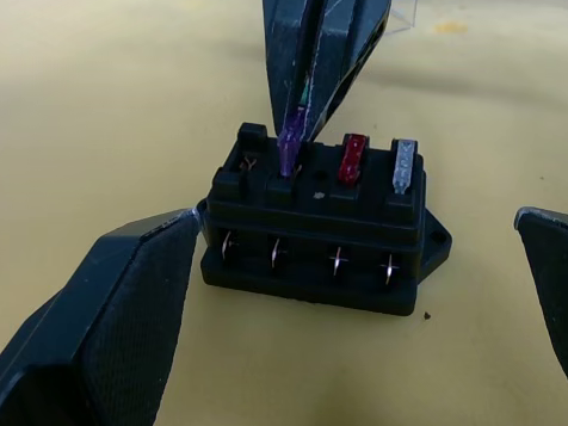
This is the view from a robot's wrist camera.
- distance from camera to point (x=275, y=273)?
- 5.6 inches.
- How far would I have to move to get from point (x=278, y=171) to point (x=390, y=125) in a straight line?
- 3.4 inches.
- How far do you reckon point (x=437, y=283) is from point (x=134, y=233)?
- 3.9 inches.
- I need to know: is point (x=134, y=233) over 1 inch from the camera?
- Yes.
- Between point (x=413, y=201) and point (x=320, y=335), what's the distance?
- 1.8 inches.
